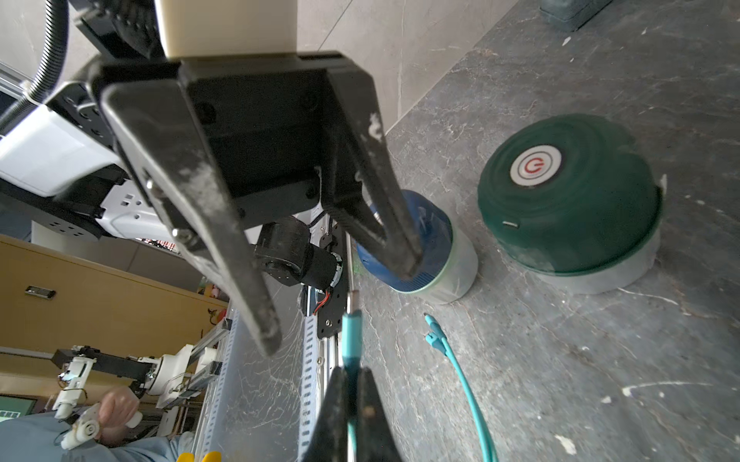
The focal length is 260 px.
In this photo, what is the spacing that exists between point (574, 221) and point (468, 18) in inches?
19.81

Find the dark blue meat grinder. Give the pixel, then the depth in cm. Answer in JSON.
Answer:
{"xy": [432, 247], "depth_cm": 22.3}

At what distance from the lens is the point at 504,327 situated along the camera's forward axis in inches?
9.24

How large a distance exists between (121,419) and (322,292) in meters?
0.758

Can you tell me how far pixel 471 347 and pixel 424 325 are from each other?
0.186 feet

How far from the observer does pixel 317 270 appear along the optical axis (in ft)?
1.366

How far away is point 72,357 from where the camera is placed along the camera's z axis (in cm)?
73.0

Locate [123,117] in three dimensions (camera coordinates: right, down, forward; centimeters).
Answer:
(-6.7, -3.1, 7.4)

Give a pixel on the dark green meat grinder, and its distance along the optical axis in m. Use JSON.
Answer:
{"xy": [568, 191], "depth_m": 0.138}

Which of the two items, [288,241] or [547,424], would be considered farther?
[288,241]

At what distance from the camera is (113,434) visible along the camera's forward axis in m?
0.703

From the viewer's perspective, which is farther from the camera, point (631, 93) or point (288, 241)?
point (288, 241)

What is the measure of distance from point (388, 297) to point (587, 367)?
20.8 centimetres

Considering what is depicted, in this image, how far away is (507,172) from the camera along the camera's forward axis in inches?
6.49

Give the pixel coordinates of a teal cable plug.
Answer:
[352, 331]

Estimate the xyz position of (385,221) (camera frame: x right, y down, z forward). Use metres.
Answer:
(0.011, -0.004, 0.102)

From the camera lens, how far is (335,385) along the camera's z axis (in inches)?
3.17

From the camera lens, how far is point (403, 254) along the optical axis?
0.327ft

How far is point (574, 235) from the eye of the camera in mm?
142
